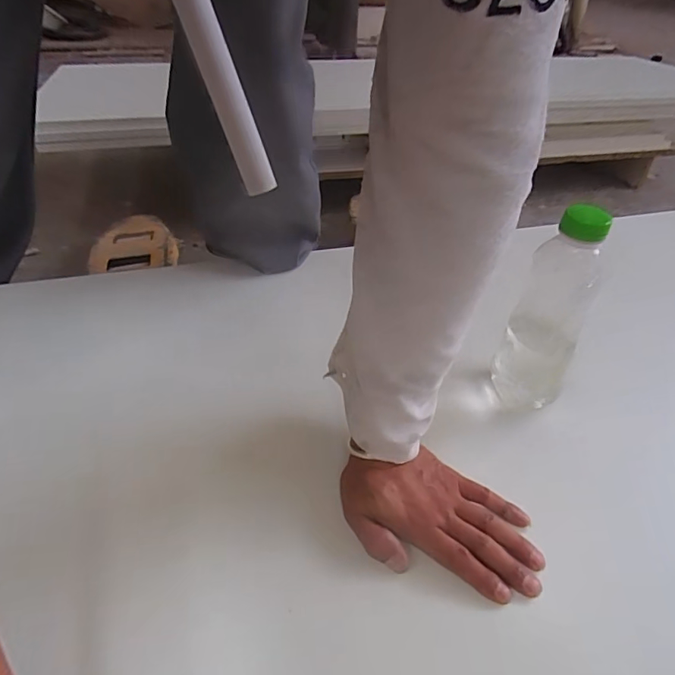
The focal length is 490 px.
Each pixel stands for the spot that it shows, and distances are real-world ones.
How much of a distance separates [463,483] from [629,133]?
1552 millimetres

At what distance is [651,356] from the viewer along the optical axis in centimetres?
105.8

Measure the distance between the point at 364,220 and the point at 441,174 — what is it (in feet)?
0.24

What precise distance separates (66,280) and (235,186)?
0.808 feet

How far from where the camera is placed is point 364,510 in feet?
1.35

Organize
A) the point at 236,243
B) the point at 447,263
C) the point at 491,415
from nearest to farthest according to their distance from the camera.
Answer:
1. the point at 447,263
2. the point at 491,415
3. the point at 236,243

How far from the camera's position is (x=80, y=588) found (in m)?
0.38

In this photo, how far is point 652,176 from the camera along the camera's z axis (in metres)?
1.46

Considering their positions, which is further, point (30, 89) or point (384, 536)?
point (30, 89)

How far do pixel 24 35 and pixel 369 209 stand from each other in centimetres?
43.5

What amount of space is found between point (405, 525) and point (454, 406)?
7.30 inches

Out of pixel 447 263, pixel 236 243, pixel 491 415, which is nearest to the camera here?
pixel 447 263

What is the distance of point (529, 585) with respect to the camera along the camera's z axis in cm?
39.0

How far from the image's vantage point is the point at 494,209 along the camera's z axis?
0.31m

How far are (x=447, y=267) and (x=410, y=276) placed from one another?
0.03m

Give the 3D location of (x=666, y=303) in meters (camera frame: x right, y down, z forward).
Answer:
(0.694, -0.071, 1.040)

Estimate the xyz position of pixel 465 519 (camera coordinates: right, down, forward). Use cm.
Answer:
(10.7, 15.3, 41.4)

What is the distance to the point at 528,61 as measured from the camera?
25.9 cm

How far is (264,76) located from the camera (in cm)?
53.2

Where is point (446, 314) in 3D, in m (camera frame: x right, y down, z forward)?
(0.078, -0.017, 0.352)

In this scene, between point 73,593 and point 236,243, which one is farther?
point 236,243

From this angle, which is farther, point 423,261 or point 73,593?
point 73,593

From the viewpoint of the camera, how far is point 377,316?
1.220 ft
